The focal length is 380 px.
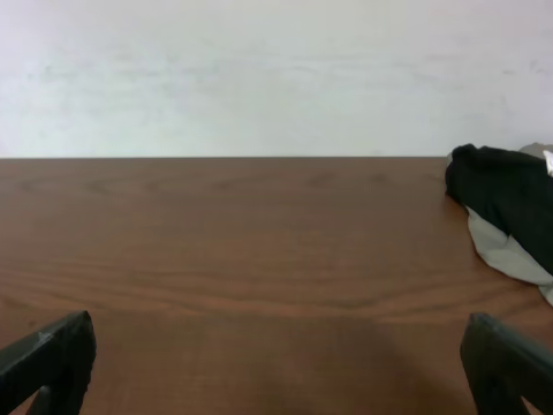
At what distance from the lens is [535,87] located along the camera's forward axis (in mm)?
524

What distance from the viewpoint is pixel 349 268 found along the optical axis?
371 mm

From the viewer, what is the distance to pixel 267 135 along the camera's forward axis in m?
0.588

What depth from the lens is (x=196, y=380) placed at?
0.890 ft

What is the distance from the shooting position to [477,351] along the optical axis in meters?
0.089

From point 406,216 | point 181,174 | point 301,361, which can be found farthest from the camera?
point 181,174

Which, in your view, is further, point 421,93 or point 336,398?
point 421,93

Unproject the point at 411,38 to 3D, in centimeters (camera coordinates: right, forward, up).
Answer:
(18.3, 50.1, 22.8)

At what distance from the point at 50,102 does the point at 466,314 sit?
64.8 centimetres

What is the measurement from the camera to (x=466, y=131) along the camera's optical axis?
1.846 feet

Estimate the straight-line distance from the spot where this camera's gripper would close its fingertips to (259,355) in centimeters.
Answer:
20.9

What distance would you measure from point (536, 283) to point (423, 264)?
96mm

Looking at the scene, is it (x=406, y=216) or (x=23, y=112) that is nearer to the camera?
(x=406, y=216)

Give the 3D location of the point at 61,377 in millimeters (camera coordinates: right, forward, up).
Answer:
(-48, 82, -38)

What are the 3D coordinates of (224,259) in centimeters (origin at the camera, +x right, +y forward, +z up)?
(-5.4, 38.9, -5.4)

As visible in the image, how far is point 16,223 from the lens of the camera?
0.469 metres

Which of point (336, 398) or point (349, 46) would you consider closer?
point (336, 398)

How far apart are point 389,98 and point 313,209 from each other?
0.214m

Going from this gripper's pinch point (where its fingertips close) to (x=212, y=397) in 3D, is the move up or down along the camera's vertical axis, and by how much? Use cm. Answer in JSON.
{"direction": "down", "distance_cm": 9.8}

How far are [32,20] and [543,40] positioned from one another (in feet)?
2.331

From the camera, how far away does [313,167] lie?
572 millimetres

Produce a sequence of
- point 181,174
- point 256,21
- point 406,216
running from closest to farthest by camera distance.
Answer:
point 406,216, point 256,21, point 181,174

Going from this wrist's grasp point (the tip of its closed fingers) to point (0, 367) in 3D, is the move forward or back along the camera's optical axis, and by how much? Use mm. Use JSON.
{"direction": "back", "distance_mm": 29}

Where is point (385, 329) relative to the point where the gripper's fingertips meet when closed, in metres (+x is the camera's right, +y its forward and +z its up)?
(0.089, 0.210, -0.065)

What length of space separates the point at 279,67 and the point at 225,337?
15.11 inches

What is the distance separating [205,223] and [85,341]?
1.186ft

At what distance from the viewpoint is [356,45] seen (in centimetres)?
50.9
